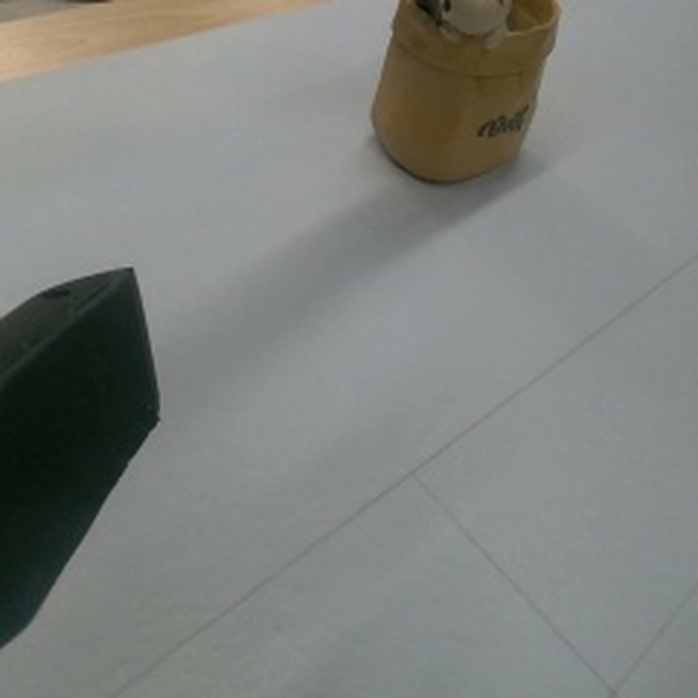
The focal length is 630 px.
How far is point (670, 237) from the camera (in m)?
0.328
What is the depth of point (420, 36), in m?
0.277
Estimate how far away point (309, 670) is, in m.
0.181
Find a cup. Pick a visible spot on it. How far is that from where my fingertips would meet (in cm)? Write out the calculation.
Where the fingertips would meet: at (455, 321), depth ≈ 10.8 cm
Cup: at (466, 88), depth ≈ 28.3 cm
Forward = object depth − fingertip depth = 28.3 − 10.8 = 17.5 cm
Right of the fingertips ≈ 1.3 cm
Down from the fingertips ≈ -11.3 cm
Straight-line distance = √(forward² + right² + down²) = √(17.5² + 1.3² + (-11.3)²) = 20.9 cm
